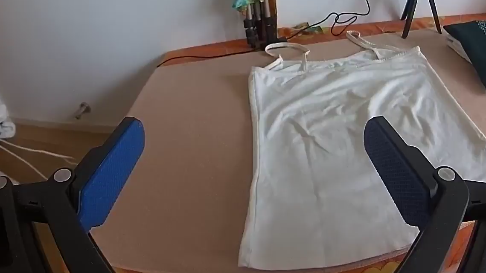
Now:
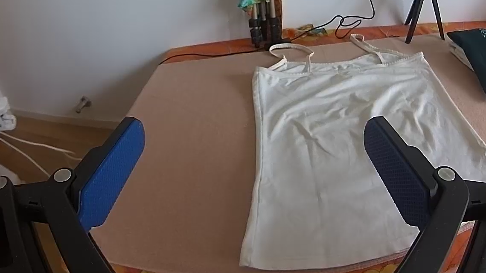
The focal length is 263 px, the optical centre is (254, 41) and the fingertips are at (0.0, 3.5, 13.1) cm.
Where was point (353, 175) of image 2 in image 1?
[352, 172]
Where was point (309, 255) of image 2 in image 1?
[309, 254]
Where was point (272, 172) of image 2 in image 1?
[269, 171]
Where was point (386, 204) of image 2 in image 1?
[386, 201]
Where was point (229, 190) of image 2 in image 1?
[227, 190]
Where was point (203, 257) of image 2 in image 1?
[202, 257]
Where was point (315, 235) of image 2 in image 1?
[314, 233]
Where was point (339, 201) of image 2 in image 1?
[338, 199]
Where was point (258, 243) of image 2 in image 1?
[257, 243]
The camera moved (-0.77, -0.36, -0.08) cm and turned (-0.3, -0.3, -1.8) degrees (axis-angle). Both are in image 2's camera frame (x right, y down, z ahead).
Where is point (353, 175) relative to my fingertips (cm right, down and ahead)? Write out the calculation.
In image 1: (352, 172)
Lens distortion: too large to triangulate
Depth by eye: about 29.8 cm
Right of the camera: about 13.0 cm
Down from the camera: about 17.7 cm
Offset = (right, down, depth) - fingertips = (13.0, 17.7, 29.8) - (0.0, 3.5, 13.1) = (13.0, 14.2, 16.7) cm
Between the fingers? no
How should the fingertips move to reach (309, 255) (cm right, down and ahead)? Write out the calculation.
In image 1: (309, 254)
Lens distortion: too large to triangulate
Depth by eye: about 20.9 cm
Right of the camera: about 5.9 cm
Down from the camera: about 23.1 cm
Offset = (right, down, depth) - fingertips = (5.9, 23.1, 20.9) - (0.0, 3.5, 13.1) = (5.9, 19.6, 7.8) cm
Between the fingers? no
